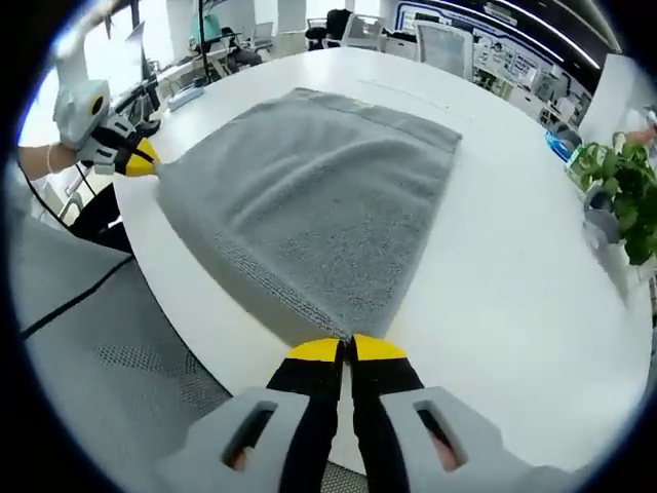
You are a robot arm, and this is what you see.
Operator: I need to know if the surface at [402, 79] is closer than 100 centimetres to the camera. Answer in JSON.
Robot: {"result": true}
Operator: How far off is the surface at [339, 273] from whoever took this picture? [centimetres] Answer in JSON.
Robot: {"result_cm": 16.0}
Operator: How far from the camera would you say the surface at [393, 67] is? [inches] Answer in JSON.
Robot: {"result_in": 22.3}
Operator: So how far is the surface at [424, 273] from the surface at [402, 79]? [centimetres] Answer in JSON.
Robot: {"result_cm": 58.2}
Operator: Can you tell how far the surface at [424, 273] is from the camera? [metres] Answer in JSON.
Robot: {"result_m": 0.170}
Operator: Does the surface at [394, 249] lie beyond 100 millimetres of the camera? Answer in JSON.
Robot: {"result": true}
